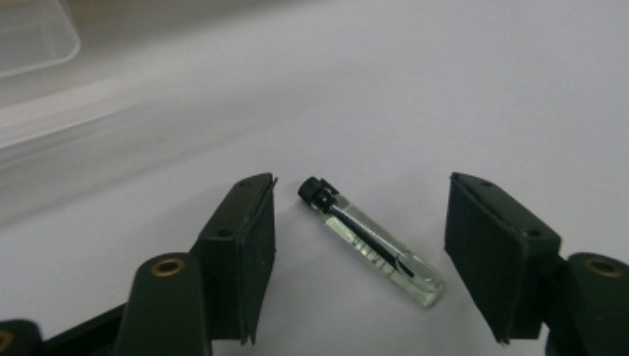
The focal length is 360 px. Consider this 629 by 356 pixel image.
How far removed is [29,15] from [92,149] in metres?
0.080

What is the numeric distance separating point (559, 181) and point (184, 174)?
13.6 cm

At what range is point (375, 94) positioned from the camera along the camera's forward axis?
0.488ft

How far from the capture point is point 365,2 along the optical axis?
0.180 metres

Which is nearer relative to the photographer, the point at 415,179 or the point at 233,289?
the point at 233,289

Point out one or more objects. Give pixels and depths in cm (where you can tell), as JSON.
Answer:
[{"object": "small glass vial", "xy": [372, 241]}, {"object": "white worktop", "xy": [506, 81], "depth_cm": 15.9}]

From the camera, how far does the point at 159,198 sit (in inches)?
4.66

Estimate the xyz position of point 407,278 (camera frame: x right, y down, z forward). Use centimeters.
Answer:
(2.8, 3.0, 10.7)

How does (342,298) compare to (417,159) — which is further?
(417,159)

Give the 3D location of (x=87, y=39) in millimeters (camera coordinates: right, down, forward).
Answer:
(-94, -58, 152)

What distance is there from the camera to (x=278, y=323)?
10.2cm

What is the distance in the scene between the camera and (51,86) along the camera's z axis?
0.455 ft

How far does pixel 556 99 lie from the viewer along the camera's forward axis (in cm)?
15.6

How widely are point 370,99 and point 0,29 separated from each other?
6.02 inches

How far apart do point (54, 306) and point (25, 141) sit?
0.061 m

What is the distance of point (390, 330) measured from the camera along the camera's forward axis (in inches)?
4.04

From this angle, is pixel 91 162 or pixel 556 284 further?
pixel 91 162

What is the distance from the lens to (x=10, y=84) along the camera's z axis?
13.8 centimetres
